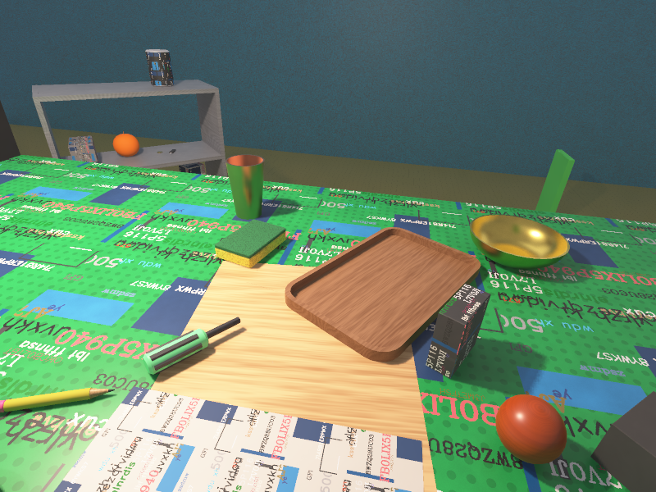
The ball at [531, 429] is how far from the camera in inches?
Answer: 12.6 inches
Could you estimate how far the cup at [246, 184] is from the camera in inches?
Answer: 27.5 inches
how far the screwdriver at [182, 348] from the cup at [246, 184]
[inches]
Answer: 14.1 inches
Which of the sponge at [250, 243] or pixel [359, 480] is the shorter distance from the camera?
Answer: pixel [359, 480]
Quick one: depth of pixel [244, 483] in inches?
Answer: 12.6 inches
Which object lies further away from the lens, the screwdriver at [182, 348] or pixel [107, 448]?
Answer: the screwdriver at [182, 348]
